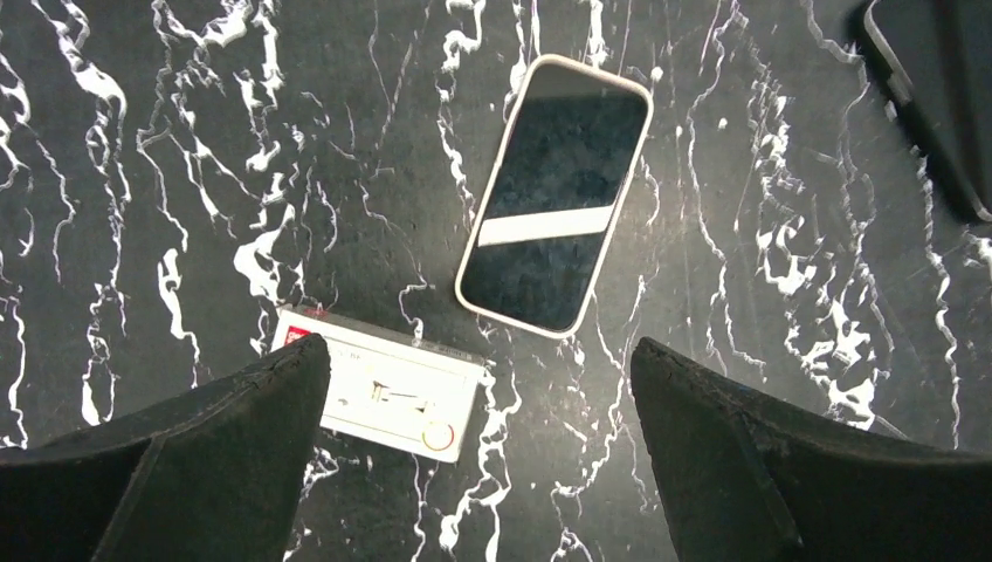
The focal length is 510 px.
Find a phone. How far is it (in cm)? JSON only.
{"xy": [580, 116], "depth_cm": 28.3}
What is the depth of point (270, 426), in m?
0.109
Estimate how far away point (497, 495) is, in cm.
30.1
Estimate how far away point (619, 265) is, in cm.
29.8
